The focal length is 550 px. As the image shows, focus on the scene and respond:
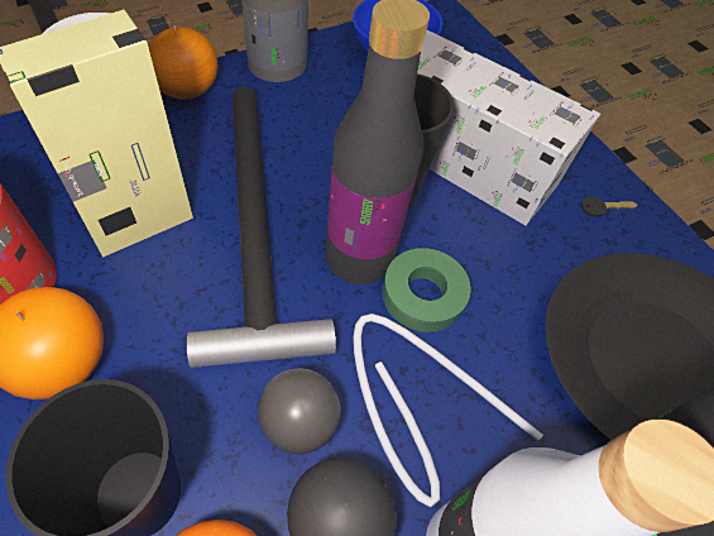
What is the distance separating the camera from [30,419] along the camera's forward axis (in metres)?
0.282

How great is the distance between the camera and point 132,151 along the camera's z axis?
392 mm

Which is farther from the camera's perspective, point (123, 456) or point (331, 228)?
point (331, 228)

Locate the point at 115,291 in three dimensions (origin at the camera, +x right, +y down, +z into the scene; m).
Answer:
(-0.202, 0.019, 0.443)

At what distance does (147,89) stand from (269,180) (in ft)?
0.577

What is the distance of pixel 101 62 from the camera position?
327mm

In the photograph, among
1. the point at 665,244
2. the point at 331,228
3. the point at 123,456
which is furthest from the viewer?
the point at 665,244

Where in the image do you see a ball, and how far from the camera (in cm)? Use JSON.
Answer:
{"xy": [298, 411], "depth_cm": 35.0}

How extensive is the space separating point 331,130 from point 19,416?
37.9 cm

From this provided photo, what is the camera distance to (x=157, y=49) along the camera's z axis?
52.0cm

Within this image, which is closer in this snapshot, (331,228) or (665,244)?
(331,228)

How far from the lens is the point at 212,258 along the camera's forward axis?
18.47 inches

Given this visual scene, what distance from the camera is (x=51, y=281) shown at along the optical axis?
428mm

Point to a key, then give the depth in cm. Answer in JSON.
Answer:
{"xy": [602, 206], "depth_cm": 53.4}

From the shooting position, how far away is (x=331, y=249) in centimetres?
45.0

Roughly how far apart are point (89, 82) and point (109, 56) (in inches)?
0.86

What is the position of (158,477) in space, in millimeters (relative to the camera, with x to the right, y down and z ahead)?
(-101, 106, 274)

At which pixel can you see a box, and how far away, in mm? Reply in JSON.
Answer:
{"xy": [102, 127], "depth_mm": 362}

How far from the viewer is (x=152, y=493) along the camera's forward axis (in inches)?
10.61

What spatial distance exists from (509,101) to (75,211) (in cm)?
39.4
